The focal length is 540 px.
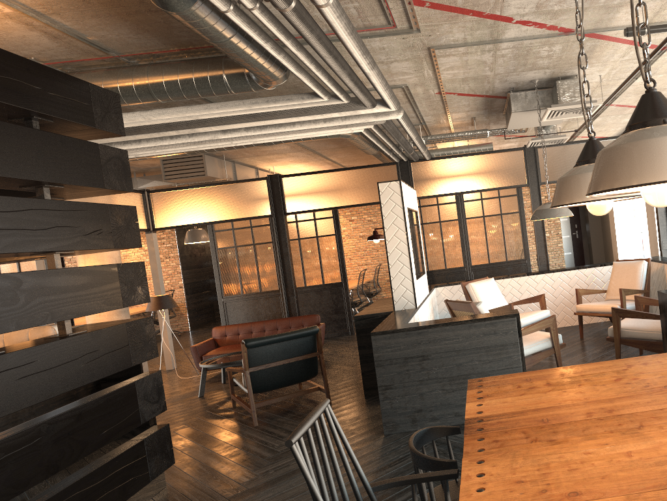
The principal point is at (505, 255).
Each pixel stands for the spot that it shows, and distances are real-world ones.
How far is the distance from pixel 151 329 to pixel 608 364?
3173 millimetres

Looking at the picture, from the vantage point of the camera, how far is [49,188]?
10.4 ft

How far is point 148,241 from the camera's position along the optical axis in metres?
8.16

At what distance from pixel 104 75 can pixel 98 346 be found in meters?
1.99

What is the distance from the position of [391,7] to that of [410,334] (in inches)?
93.8

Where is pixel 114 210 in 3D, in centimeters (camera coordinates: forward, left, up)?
(354, 255, 30)

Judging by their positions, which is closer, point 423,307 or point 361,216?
point 423,307

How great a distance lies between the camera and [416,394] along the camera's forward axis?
4288 millimetres

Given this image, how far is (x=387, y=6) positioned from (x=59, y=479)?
3375 mm

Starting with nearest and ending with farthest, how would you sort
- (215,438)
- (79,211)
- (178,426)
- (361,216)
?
(79,211) → (215,438) → (178,426) → (361,216)

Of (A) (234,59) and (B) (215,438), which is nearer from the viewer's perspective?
(A) (234,59)

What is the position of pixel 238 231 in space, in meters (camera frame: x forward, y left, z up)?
(9.29, 4.57, 0.42)

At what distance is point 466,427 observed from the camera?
2.01 metres

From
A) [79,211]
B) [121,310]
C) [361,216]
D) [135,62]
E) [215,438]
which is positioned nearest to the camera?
[79,211]

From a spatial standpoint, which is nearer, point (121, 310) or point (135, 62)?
point (135, 62)

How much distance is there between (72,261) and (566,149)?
39.6ft

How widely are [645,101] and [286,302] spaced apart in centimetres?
805

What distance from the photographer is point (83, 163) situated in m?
3.30

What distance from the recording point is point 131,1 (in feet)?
10.5

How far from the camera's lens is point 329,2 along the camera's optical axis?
105 inches

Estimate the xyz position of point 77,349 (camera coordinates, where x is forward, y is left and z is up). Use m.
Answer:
(3.07, 2.42, -0.53)

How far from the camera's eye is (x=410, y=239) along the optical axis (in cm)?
558

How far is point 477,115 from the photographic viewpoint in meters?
7.49
